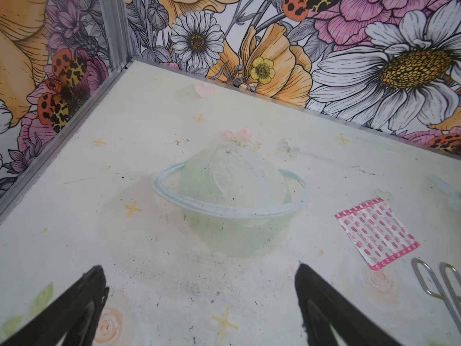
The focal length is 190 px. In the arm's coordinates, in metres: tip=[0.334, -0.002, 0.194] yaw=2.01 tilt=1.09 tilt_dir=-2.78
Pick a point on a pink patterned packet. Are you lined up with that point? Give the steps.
Pink patterned packet: pixel (376, 236)
Spot straight below the gripper: (180, 300)
Offset right in the image ≈ 0.321 m
Offset up in the image ≈ 0.081 m
Image right, in the arm's axes = (cos(yaw), sin(yaw)) = (cos(2.01), sin(2.01)) = (-0.425, 0.905)
Image up, in the arm's axes = (-sin(yaw), cos(yaw)) = (-0.905, -0.425)
Move = offset right × image right + offset up × image up = 0.321 × (-0.425, 0.905) + 0.081 × (-0.905, -0.425) = (-0.210, 0.256) m
New position = tip + move = (0.334, -0.002) + (-0.210, 0.256) = (0.124, 0.254) m
Distance to move = √((-0.210)² + 0.256²) = 0.331 m
Lined up (within 0.02 m)? 0.331 ≥ 0.02, so no
